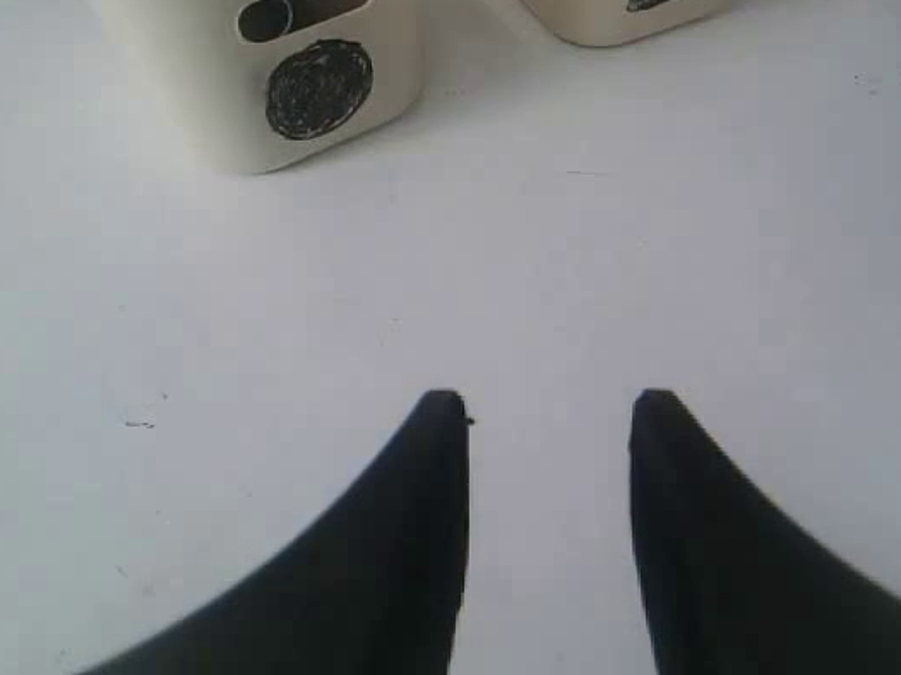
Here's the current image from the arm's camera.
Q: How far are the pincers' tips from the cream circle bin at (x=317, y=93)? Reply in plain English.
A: Measured from the fingertips, the cream circle bin is 15.9 inches away.
